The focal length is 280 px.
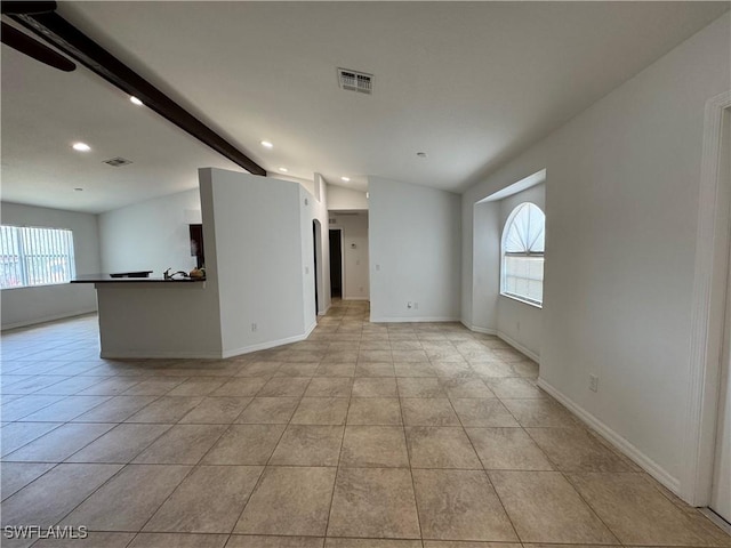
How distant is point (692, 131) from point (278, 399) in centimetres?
350

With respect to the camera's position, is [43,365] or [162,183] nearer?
[43,365]

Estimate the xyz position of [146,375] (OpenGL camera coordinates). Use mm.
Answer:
(-2607, -1205, -3379)

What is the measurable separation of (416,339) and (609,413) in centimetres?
273

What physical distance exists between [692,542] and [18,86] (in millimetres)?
6292

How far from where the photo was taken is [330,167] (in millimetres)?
5363

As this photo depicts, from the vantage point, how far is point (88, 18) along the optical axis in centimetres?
223

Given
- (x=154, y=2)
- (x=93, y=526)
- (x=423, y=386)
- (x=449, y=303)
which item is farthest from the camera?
(x=449, y=303)

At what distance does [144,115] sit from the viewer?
383 cm

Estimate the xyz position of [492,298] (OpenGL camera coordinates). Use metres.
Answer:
(2.20, -0.42, -4.90)

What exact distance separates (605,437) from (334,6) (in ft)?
11.3

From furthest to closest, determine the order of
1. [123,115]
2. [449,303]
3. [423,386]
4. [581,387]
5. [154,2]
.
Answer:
[449,303]
[123,115]
[423,386]
[581,387]
[154,2]

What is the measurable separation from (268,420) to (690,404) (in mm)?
2770

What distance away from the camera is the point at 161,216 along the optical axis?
24.5ft

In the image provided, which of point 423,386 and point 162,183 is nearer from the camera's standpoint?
point 423,386

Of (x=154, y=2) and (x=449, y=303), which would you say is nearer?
(x=154, y=2)

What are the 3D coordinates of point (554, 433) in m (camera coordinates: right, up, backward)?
(1.46, -1.23, -2.19)

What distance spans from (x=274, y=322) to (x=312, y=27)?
3.61 meters

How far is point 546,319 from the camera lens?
2.82 m

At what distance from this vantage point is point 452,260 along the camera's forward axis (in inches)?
225

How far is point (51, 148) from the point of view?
425 cm

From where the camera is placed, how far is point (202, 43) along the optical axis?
222cm

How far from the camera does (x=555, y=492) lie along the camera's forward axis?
1.64 meters
